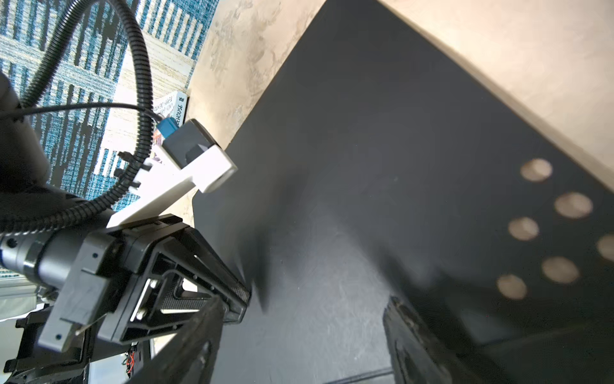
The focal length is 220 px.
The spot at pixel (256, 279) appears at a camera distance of nineteen centimetres.
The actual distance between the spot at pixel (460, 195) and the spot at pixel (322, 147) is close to nine centimetres.
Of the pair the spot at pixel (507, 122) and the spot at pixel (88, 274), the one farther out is the spot at pixel (88, 274).
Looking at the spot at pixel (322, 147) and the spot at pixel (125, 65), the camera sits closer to the spot at pixel (322, 147).
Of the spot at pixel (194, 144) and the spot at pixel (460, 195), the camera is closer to the spot at pixel (460, 195).
